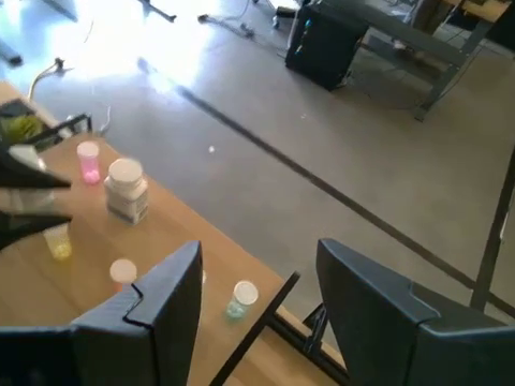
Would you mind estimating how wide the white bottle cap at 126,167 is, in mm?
39

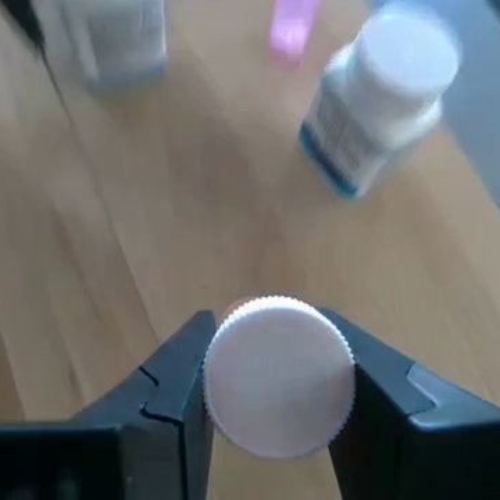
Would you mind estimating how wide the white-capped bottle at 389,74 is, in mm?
50

